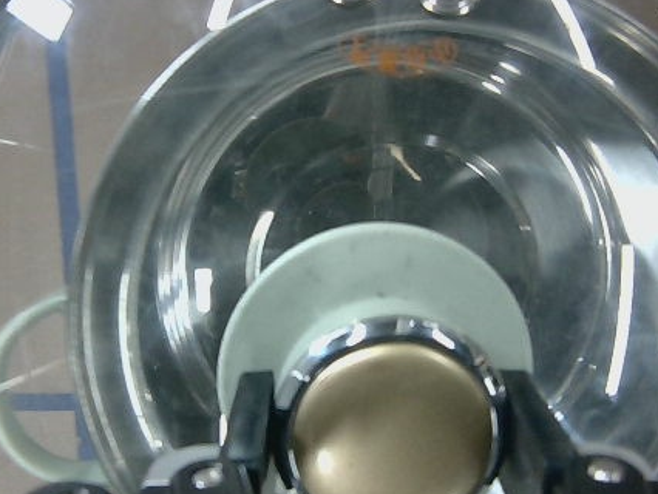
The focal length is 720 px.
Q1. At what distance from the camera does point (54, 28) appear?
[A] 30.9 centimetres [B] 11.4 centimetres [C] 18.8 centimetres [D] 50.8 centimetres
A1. C

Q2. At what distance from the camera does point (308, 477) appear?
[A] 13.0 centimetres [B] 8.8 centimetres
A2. A

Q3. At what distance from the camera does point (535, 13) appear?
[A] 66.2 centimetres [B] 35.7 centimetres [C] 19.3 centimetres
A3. C

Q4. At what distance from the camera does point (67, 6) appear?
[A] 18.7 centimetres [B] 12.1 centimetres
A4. A

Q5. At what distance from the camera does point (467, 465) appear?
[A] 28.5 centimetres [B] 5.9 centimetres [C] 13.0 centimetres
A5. C

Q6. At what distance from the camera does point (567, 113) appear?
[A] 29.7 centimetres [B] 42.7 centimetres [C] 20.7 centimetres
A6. C

